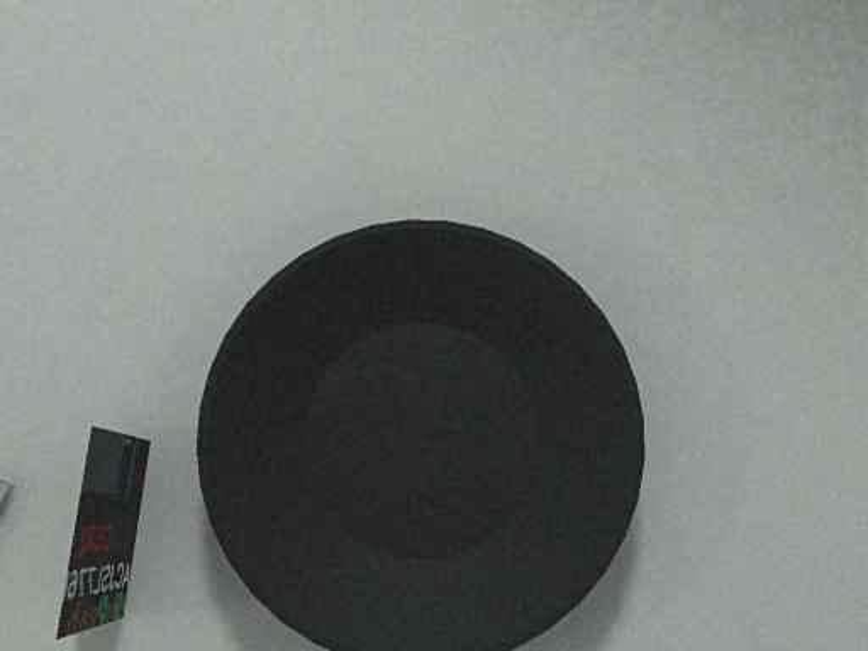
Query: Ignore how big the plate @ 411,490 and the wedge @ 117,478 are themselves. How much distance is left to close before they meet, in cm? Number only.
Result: 2.2
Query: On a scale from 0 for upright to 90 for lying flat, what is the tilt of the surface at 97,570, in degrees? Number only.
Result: 0
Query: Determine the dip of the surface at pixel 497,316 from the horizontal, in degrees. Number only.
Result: 30
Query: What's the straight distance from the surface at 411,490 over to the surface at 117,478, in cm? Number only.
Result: 9.5
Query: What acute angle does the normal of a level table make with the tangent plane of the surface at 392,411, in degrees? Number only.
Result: 90
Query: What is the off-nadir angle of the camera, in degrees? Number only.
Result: 11
